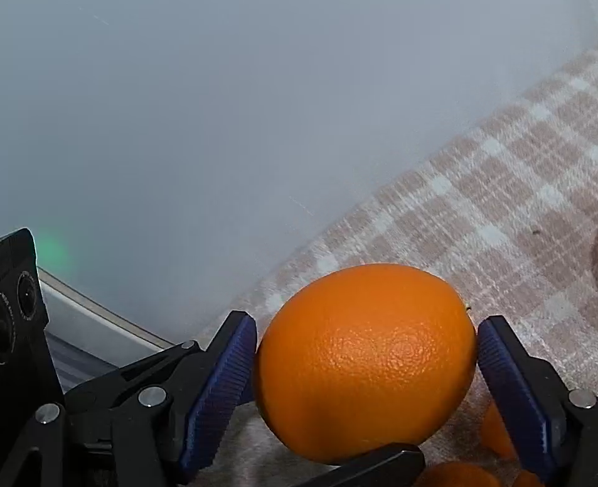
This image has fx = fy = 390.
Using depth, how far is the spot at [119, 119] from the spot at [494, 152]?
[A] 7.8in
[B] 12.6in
A
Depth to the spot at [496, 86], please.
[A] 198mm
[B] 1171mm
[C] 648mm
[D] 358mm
A
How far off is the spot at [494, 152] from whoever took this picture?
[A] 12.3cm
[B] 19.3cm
B
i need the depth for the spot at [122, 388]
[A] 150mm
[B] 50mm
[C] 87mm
A
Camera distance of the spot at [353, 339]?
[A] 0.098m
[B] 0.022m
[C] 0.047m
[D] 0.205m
A
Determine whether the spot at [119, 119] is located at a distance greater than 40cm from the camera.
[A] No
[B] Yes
A
